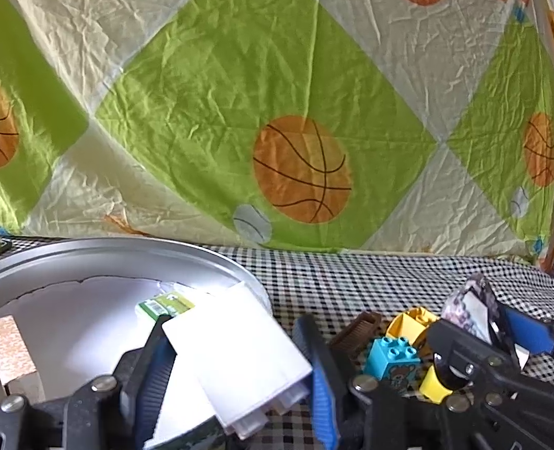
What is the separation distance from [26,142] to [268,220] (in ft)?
1.332

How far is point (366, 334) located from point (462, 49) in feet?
1.647

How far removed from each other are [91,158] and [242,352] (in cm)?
44.2

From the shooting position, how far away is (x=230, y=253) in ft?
1.515

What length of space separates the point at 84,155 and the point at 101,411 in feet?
1.488

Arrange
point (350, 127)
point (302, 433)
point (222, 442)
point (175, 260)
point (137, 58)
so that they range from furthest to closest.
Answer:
point (350, 127) → point (137, 58) → point (175, 260) → point (302, 433) → point (222, 442)

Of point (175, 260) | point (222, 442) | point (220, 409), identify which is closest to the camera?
point (220, 409)

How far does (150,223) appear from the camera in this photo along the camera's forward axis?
1.529 ft

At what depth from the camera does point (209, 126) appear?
415mm

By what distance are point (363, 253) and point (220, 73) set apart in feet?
1.200

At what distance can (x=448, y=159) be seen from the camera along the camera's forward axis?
48.9cm

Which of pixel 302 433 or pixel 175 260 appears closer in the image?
pixel 302 433

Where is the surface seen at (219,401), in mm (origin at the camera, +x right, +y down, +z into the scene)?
(-15, 48, 77)

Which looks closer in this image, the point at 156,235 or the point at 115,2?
the point at 115,2

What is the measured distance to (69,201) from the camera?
0.419 m

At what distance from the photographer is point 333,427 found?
65 mm

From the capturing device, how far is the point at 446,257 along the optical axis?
21.30 inches

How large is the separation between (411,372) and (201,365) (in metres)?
0.200

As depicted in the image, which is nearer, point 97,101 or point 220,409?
point 220,409

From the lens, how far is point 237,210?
0.480 metres

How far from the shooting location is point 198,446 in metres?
0.112

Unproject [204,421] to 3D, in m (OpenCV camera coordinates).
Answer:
(-0.028, 0.082, 0.113)

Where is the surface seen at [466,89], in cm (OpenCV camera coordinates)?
(33.9, -23.8, 45.5)
